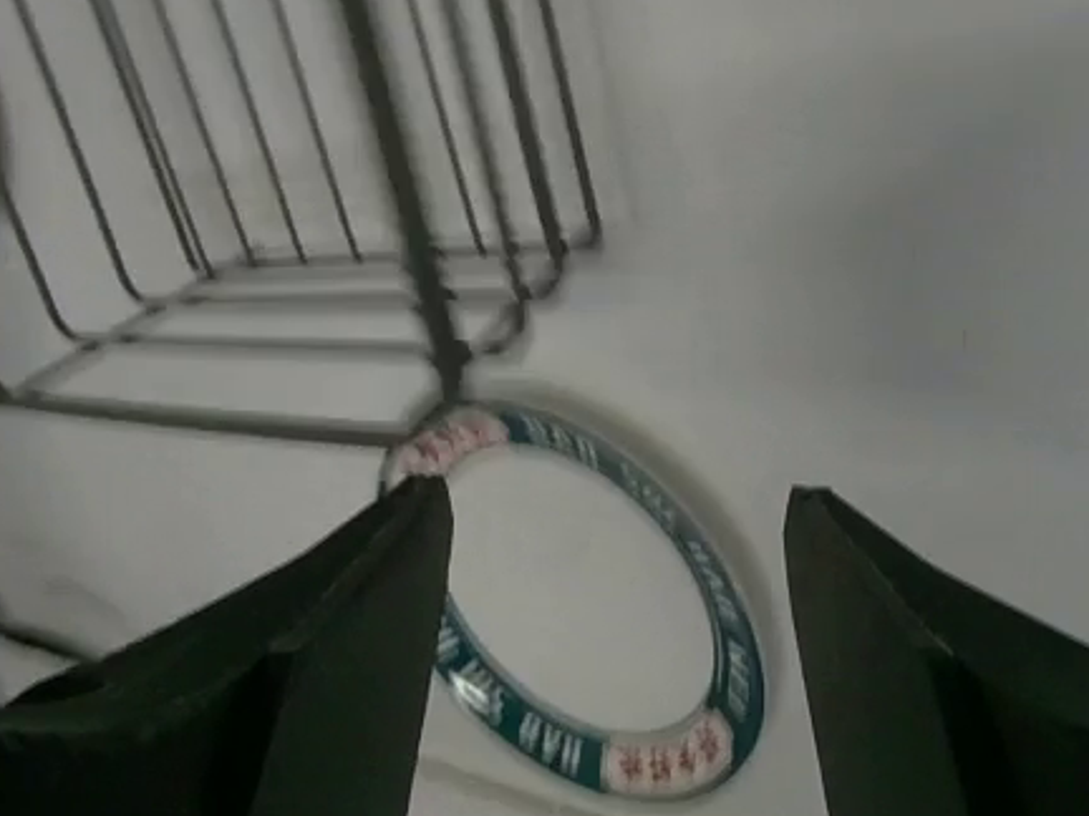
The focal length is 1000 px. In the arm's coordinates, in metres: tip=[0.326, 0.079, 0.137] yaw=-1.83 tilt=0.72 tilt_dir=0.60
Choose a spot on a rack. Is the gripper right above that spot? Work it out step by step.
Rack: pixel (253, 66)
Going straight down, the gripper lands at: (913, 262)
Offset right in the image ≈ -0.248 m
Offset up in the image ≈ 0.035 m
Image right, in the arm's axes = (cos(yaw), sin(yaw)) = (cos(-1.83), sin(-1.83)) = (-0.256, -0.967)
Image up, in the arm's axes = (-sin(yaw), cos(yaw)) = (0.967, -0.256)
Move = offset right × image right + offset up × image up = -0.248 × (-0.256, -0.967) + 0.035 × (0.967, -0.256) = (0.097, 0.231) m
Goal = tip + move = (0.326, 0.079) + (0.097, 0.231) = (0.423, 0.310) m
Distance to move = √(0.097² + 0.231²) = 0.251 m
Lined up (within 0.02 m)? 0.251 ≥ 0.02, so no
